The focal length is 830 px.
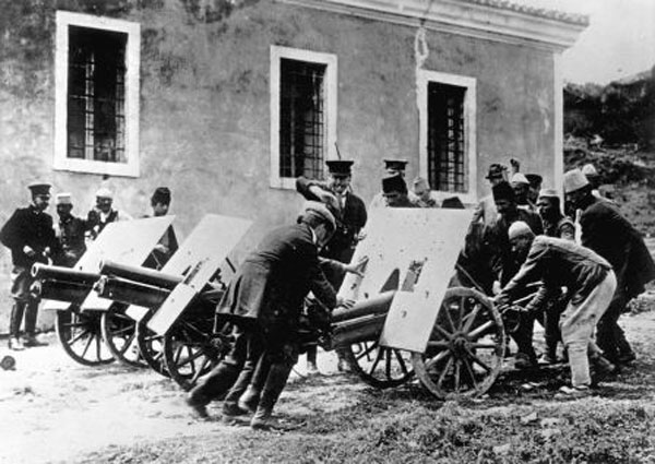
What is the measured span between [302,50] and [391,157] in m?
2.12

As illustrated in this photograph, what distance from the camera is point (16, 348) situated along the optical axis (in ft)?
29.3

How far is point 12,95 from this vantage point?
995 centimetres

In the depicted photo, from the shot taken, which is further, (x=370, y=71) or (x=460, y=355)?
(x=370, y=71)

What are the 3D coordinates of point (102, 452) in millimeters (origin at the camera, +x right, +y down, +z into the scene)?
(-1375, 1345, 5078)

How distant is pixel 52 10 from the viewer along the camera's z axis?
10.2 meters

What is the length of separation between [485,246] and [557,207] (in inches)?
28.8

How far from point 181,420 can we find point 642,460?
10.1 ft

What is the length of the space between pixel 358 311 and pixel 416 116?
7.20 m

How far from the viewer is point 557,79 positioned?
1438 cm

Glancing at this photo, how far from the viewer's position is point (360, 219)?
8.45 meters

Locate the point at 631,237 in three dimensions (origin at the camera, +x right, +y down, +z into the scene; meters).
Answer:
(2.78, 0.05, 7.62)

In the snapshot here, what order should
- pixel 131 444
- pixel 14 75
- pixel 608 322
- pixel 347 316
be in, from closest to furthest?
1. pixel 131 444
2. pixel 347 316
3. pixel 608 322
4. pixel 14 75

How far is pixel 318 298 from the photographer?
5.99 metres

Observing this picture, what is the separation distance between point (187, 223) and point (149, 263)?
9.62 ft

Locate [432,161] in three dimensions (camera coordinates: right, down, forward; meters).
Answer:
(1.69, -1.14, 13.37)

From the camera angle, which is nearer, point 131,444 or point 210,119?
point 131,444

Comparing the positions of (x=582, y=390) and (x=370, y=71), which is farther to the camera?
(x=370, y=71)

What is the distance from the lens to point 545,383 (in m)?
7.04

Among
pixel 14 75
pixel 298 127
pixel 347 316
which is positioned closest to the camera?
pixel 347 316

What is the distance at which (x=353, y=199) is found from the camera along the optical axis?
27.9 ft

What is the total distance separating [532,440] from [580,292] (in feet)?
6.84

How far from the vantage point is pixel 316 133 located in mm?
12266
